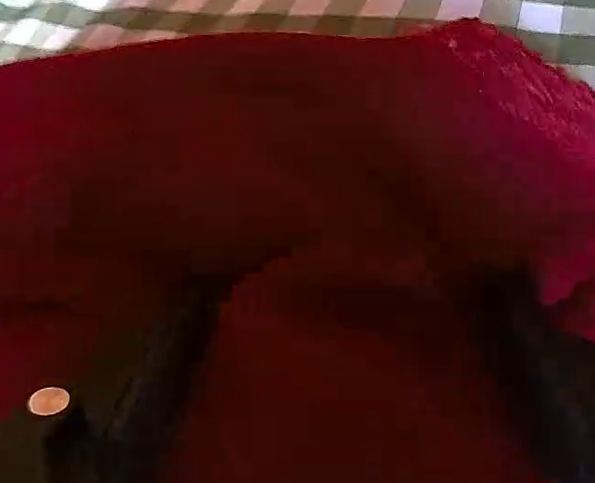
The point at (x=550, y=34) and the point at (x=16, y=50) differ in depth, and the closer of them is the point at (x=550, y=34).
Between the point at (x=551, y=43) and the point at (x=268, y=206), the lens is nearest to the point at (x=268, y=206).
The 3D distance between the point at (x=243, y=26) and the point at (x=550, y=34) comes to 11 centimeters.
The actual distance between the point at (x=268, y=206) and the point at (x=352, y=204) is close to 2 centimeters.
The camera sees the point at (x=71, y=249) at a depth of 13 centimeters.
